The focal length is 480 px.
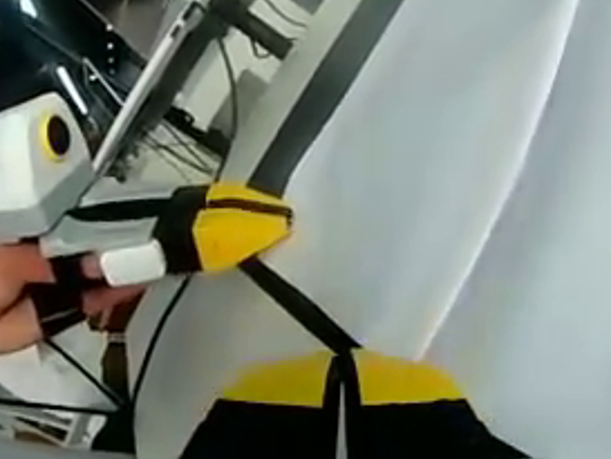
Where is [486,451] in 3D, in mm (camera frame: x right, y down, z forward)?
(29, 38, 70)

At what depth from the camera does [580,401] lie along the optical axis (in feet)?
0.230

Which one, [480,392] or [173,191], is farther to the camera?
[173,191]

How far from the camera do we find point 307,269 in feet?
0.672

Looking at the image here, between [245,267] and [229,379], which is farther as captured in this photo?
[245,267]

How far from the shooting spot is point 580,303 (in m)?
0.080

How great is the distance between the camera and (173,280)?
1.421 ft

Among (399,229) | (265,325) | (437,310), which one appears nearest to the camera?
(437,310)

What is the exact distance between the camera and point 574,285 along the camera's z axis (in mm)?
84

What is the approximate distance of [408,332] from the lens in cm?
12.4

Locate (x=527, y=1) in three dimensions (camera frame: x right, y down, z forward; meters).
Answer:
(0.085, -0.085, 0.151)

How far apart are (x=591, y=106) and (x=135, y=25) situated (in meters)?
0.698

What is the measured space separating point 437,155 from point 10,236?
0.221 meters

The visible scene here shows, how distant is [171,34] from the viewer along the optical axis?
46.9cm

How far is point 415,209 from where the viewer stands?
15.3 cm

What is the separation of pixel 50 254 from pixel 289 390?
18.4 centimetres

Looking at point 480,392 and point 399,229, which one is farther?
point 399,229

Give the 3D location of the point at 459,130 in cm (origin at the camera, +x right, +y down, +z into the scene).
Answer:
(5.2, -3.3, 15.2)

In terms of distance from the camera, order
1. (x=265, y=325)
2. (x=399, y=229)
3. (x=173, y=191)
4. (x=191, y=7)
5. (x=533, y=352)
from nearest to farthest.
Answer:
1. (x=533, y=352)
2. (x=399, y=229)
3. (x=265, y=325)
4. (x=173, y=191)
5. (x=191, y=7)

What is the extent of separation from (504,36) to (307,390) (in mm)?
141

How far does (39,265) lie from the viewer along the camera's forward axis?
9.26 inches

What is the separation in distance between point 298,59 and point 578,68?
0.412 meters

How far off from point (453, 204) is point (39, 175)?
7.91 inches
